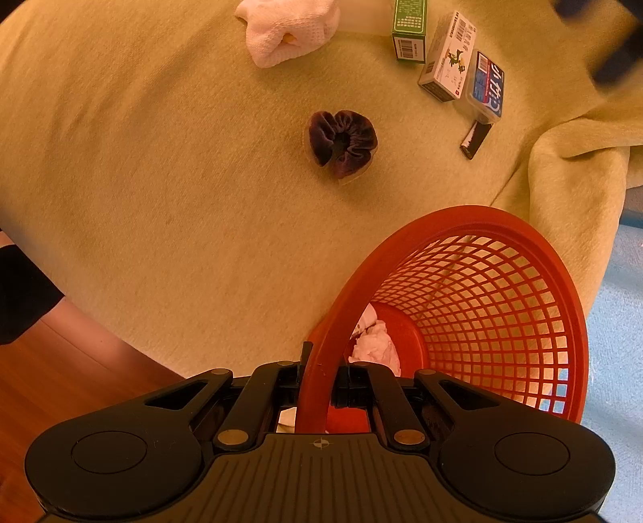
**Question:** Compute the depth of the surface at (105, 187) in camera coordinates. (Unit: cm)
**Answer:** Approx. 18.4 centimetres

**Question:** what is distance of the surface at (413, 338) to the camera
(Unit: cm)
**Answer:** Approx. 26.5 centimetres

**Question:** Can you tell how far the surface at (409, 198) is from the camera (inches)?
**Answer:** Approx. 11.2 inches

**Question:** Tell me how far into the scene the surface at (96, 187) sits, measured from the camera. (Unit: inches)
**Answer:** Approx. 7.1 inches

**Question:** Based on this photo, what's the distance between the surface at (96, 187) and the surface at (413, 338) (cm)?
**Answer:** Approx. 30.7 centimetres

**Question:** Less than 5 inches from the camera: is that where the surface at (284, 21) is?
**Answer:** No

